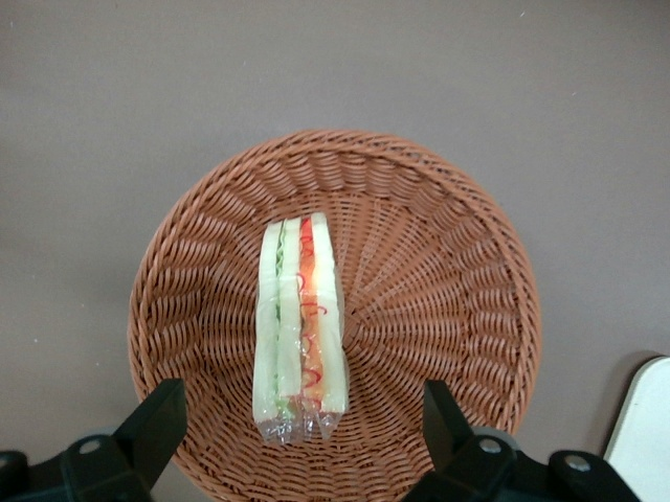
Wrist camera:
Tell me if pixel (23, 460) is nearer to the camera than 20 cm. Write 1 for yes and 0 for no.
1
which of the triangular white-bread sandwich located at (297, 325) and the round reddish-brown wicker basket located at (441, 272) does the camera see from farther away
The round reddish-brown wicker basket.
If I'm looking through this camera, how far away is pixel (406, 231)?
32.9 cm.
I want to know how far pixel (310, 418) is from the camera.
21.4 cm.
